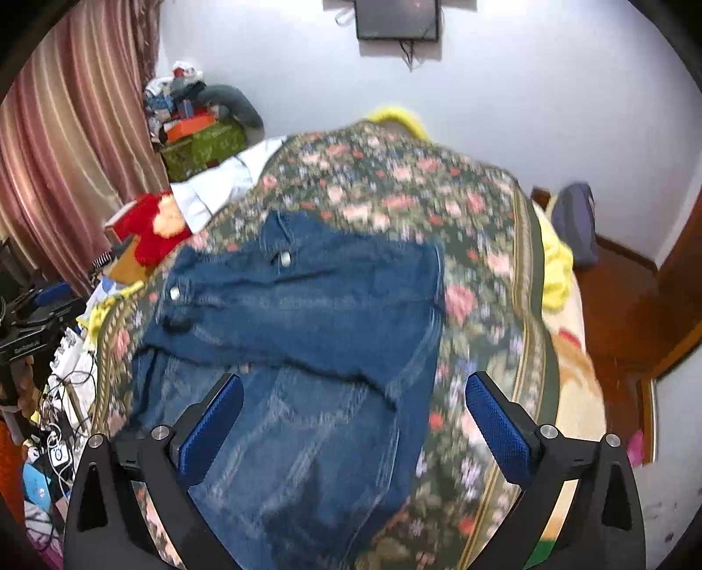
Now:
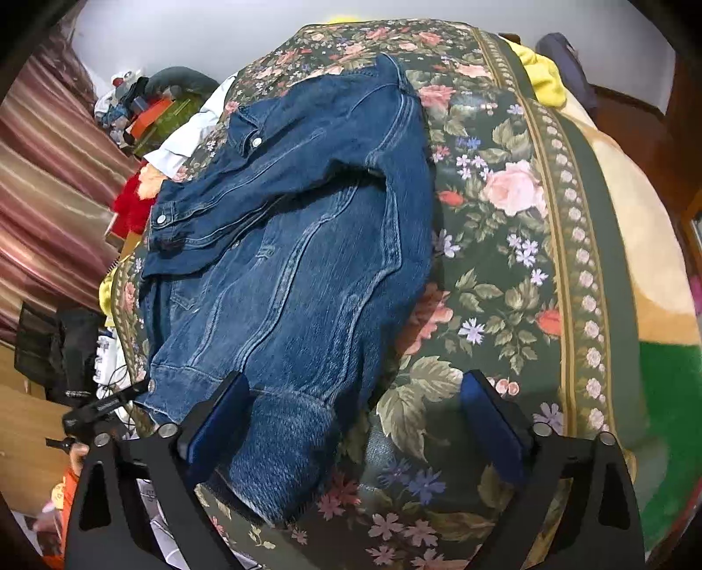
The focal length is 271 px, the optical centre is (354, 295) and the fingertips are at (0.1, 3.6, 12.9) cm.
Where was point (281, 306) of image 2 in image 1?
[298, 483]
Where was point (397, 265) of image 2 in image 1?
[387, 489]
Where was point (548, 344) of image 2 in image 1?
[459, 539]
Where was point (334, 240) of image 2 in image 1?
[344, 445]
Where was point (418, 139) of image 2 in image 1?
[431, 372]
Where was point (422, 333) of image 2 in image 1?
[388, 525]
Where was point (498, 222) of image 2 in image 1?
[460, 448]
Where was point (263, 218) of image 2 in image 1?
[278, 365]
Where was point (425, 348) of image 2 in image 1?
[387, 534]
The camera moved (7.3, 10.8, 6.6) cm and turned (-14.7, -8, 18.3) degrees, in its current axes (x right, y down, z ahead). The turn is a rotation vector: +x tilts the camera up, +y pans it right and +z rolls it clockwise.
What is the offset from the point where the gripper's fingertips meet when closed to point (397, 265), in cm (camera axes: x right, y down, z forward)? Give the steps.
Match in image 1: (387, 489)
Lens distortion: too large to triangulate
Depth ~ 14.2 cm
Right of the camera = (x - centre x) * depth / focal length = (397 - 354) * 14.2 / 271 = 2.3 cm
Down from the camera = (y - centre y) * depth / focal length = (265 - 295) * 14.2 / 271 = -1.6 cm
From the fingertips = (right, down, depth) - fingertips = (2.3, -1.6, 14.2) - (0.1, 3.6, 12.9) = (2.2, -5.2, 1.3) cm
Between the fingers? no
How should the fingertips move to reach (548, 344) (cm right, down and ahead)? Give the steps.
Match in image 1: (459, 539)
Lens distortion: too large to triangulate
Depth ~ 12.1 cm
Right of the camera ~ 10.9 cm
Down from the camera ~ 2.8 cm
From the fingertips = (right, down, depth) - fingertips = (10.9, 2.8, 12.1) - (0.1, 3.6, 12.9) = (10.8, -0.8, -0.8) cm
Between the fingers? no
